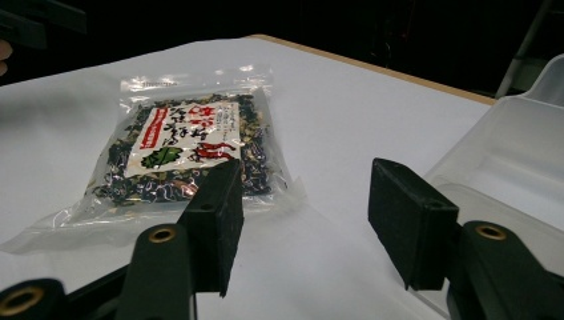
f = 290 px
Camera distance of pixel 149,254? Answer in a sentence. It's about 60 mm away.
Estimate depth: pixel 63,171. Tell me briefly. 275 mm or so.
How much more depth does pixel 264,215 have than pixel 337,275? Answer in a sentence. Pixel 264,215 is 42 mm farther back.
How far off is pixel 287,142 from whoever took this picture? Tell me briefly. About 310 mm from the camera.
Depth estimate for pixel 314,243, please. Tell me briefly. About 208 mm from the camera.
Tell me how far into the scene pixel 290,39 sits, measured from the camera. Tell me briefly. 1652 mm from the camera.
